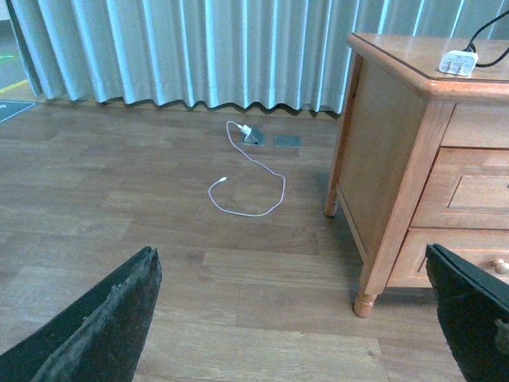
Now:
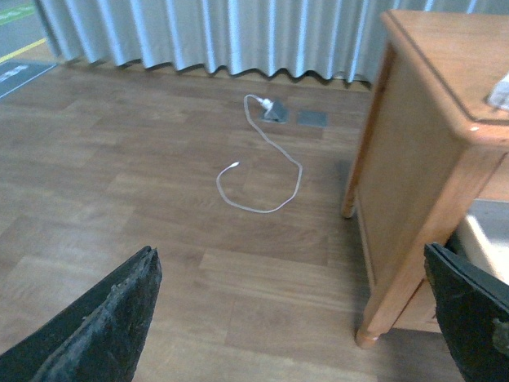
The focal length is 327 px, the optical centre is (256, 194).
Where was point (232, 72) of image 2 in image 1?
[210, 106]
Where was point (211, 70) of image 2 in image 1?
[191, 104]
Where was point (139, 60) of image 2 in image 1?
[120, 98]
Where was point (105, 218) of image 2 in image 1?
[104, 229]
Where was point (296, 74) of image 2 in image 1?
[268, 106]
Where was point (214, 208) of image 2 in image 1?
[209, 215]
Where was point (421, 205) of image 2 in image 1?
[400, 160]
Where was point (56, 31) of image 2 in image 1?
[40, 71]
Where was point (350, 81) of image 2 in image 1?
[317, 111]
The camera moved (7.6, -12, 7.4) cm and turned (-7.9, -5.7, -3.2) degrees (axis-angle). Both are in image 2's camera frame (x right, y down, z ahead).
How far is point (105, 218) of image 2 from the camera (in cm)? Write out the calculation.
Same point in image 1: (104, 229)
Lens distortion: small
Corrected for the turn = (104, 229) rotated by (7.9, 5.7, 3.2) degrees = (142, 176)
Parallax in y = 176 − 218 = -42 px
Pixels from centre = 176 − 194 = -18 px
Depth = (focal length × move down − pixels from centre × move ahead) / parallax = (327 × (-12) − (-18) × 7.4) / (-42) = (-3924 − (-133.2)) / (-42) = -3790.8 / (-42) = 90.3 cm
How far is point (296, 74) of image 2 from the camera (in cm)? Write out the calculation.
Same point in image 1: (268, 106)
Lens distortion: small
Corrected for the turn = (268, 106) rotated by (7.9, 5.7, 3.2) degrees = (309, 56)
Parallax in y = 56 − 74 = -18 px
Pixels from centre = 56 − 194 = -138 px
Depth = (focal length × move down − pixels from centre × move ahead) / parallax = (327 × (-12) − (-138) × 7.4) / (-18) = (-3924 − (-1021.2)) / (-18) = -2902.8 / (-18) = 161.3 cm
